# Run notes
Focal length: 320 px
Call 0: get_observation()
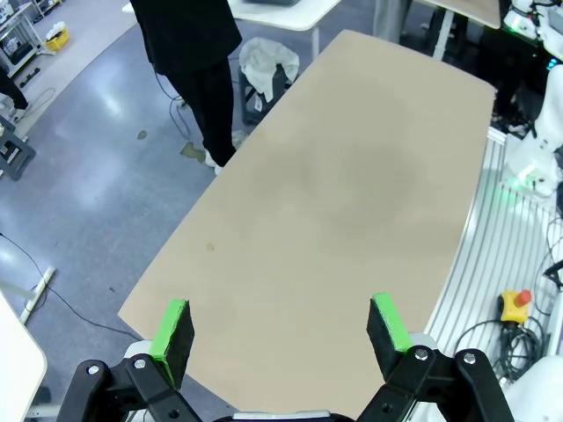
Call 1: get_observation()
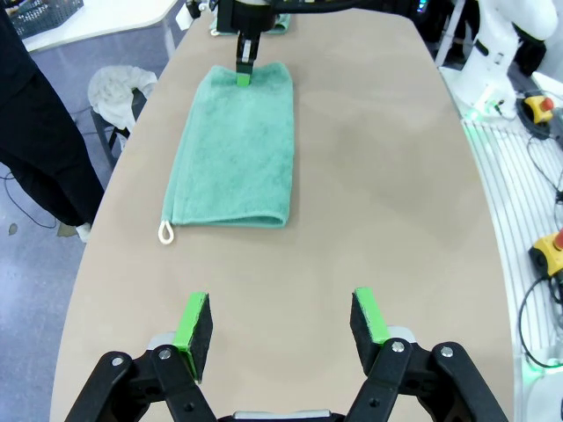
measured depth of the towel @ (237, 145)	47.9 cm
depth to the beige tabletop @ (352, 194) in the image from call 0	73.8 cm
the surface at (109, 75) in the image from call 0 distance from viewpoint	258.8 cm
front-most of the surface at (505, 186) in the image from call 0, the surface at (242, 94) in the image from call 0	the surface at (505, 186) in the image from call 0
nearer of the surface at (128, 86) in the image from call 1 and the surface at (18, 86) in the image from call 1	the surface at (18, 86) in the image from call 1
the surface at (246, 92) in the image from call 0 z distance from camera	183.2 cm
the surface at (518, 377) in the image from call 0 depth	59.1 cm
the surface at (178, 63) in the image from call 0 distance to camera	107.8 cm
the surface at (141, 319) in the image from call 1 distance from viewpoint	35.0 cm
